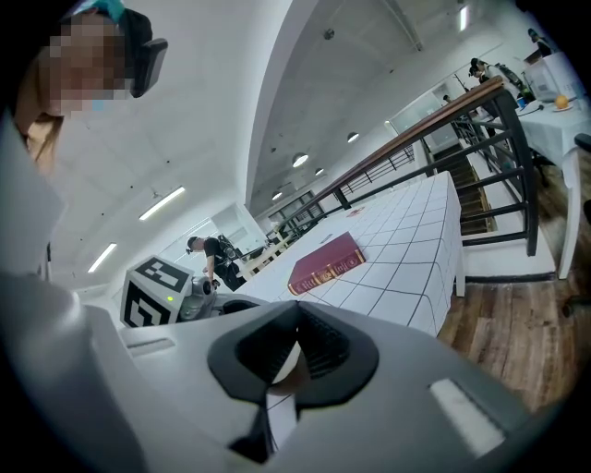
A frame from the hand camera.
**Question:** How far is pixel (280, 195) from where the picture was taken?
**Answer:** ~20.6 ft

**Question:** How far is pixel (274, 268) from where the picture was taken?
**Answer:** ~2.7 ft

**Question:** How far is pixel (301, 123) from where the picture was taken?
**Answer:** ~12.0 ft

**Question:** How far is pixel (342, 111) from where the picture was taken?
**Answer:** ~12.8 ft

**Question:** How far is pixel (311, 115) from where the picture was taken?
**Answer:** ~11.4 ft

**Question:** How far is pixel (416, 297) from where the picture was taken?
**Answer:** ~0.5 ft

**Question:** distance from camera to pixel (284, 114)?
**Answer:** ~9.7 ft

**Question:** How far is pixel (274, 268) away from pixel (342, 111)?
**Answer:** ~18.8 ft

